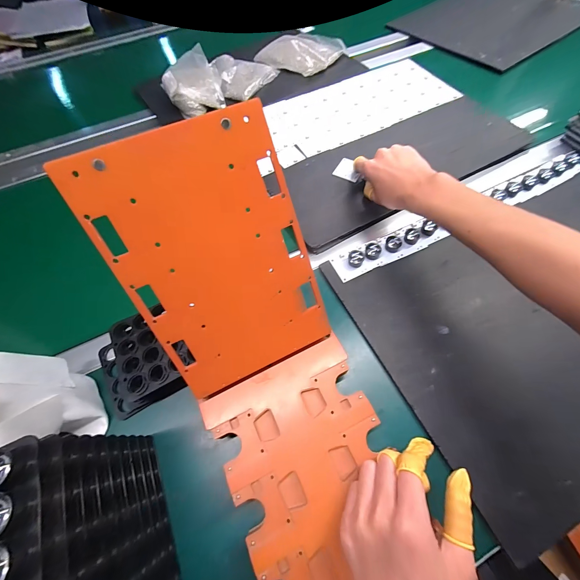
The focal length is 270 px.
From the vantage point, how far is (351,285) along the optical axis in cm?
37.8

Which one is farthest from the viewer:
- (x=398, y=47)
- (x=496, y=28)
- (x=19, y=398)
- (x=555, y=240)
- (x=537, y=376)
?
(x=496, y=28)

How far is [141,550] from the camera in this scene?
222 mm

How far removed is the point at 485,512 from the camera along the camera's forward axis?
0.257 meters

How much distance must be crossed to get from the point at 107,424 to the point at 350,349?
304 mm

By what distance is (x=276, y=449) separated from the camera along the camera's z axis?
0.884 feet

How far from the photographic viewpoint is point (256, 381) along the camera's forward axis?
301mm

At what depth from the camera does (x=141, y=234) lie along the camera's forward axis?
215 millimetres

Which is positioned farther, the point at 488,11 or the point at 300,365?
the point at 488,11

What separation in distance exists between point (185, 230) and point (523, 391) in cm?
40.7

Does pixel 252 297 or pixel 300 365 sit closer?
pixel 252 297

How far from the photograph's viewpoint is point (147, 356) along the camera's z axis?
31.4 cm

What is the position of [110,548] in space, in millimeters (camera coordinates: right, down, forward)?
(-131, 188, 195)

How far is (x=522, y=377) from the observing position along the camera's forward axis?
31.8 centimetres

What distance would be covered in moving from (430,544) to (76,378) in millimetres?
374

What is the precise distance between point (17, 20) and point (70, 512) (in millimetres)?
1300

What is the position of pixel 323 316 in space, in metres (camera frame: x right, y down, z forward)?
(0.037, 0.029, 0.295)

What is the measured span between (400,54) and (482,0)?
433 millimetres

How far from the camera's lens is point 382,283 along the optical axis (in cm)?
38.2

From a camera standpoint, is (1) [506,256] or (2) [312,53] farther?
(2) [312,53]

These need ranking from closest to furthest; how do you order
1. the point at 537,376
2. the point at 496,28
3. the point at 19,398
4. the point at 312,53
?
the point at 19,398 < the point at 537,376 < the point at 312,53 < the point at 496,28

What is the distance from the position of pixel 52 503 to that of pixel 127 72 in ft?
3.796

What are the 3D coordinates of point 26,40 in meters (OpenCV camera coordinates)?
(-0.754, -0.714, 0.768)
